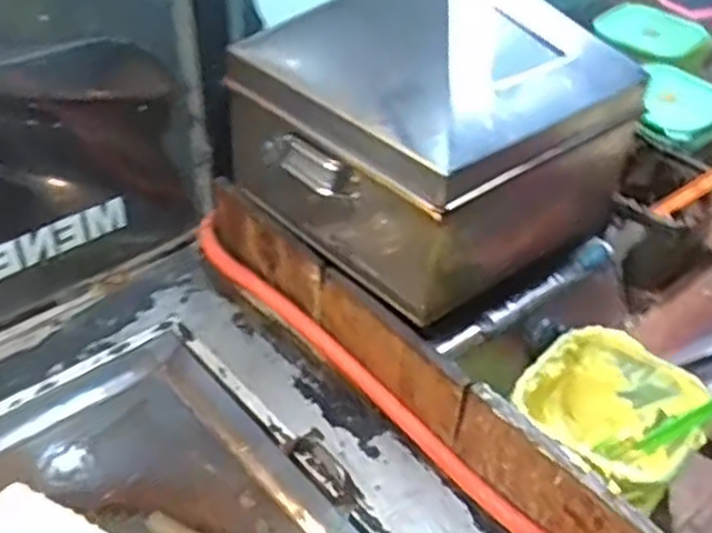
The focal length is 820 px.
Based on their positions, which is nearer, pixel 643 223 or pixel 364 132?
pixel 364 132

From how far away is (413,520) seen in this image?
73.8 cm

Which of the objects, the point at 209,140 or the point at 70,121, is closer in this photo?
the point at 209,140

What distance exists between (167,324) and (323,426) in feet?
0.757

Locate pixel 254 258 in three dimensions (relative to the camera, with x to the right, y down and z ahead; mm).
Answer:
(-115, -9, 931)

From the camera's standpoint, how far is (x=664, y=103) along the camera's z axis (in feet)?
4.061

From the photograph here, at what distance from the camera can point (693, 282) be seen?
988 mm

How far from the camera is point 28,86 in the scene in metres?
1.765

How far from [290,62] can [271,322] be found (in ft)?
0.976

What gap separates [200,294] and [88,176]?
104.7 centimetres

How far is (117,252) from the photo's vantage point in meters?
1.827

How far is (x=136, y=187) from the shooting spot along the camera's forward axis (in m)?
1.921

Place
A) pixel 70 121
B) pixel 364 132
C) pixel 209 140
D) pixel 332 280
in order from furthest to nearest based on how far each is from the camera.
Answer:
pixel 70 121 → pixel 209 140 → pixel 332 280 → pixel 364 132

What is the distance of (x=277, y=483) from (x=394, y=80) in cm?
39.1

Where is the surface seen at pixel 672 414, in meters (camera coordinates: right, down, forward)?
(0.296, 0.139, 0.768)

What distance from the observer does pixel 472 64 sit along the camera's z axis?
2.387ft

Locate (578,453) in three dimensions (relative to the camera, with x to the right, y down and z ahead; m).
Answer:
(0.179, 0.151, 0.657)

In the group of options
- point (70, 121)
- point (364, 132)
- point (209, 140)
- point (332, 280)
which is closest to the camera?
point (364, 132)

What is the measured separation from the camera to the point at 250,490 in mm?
779

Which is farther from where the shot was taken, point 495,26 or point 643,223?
point 643,223

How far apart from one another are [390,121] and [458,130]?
58mm

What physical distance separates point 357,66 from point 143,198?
1.248 m

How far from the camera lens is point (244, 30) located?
34.84 inches
